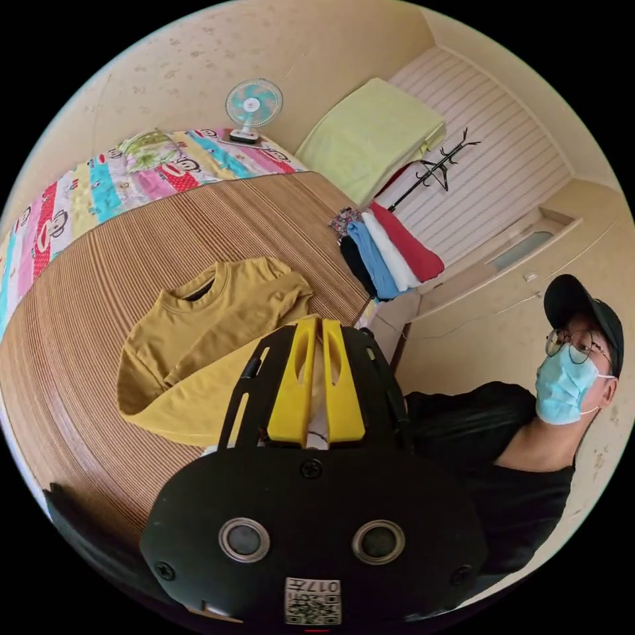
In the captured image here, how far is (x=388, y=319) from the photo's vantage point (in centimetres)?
179.5

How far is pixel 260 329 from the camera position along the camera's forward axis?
399 millimetres

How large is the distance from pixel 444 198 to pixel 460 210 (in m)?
0.211

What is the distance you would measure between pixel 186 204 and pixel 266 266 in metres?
0.359

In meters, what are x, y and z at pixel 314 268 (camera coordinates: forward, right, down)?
(0.578, -0.021, -0.174)

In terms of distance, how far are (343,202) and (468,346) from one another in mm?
1102

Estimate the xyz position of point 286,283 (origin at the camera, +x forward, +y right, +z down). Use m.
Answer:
(0.475, -0.092, -0.103)

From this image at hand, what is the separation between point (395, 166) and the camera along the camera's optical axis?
126.4 cm

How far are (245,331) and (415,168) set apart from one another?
83.48 inches

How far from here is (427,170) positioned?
125.7 centimetres

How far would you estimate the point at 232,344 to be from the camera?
0.354 metres

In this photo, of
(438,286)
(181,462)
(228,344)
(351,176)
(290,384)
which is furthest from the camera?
(438,286)

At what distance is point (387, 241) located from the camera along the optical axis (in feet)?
1.899

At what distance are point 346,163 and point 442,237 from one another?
1338 mm

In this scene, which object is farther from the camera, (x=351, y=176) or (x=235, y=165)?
(x=351, y=176)

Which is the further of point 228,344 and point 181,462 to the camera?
point 228,344

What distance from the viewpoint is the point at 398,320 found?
1.873 meters

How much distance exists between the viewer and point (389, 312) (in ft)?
6.067

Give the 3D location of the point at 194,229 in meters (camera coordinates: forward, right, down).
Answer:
(0.409, -0.353, -0.259)

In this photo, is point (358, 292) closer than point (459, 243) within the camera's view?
Yes

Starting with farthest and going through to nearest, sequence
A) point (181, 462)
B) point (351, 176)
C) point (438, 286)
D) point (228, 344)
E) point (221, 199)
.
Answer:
1. point (438, 286)
2. point (351, 176)
3. point (221, 199)
4. point (228, 344)
5. point (181, 462)

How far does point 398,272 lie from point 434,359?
840 millimetres

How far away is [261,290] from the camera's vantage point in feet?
1.447
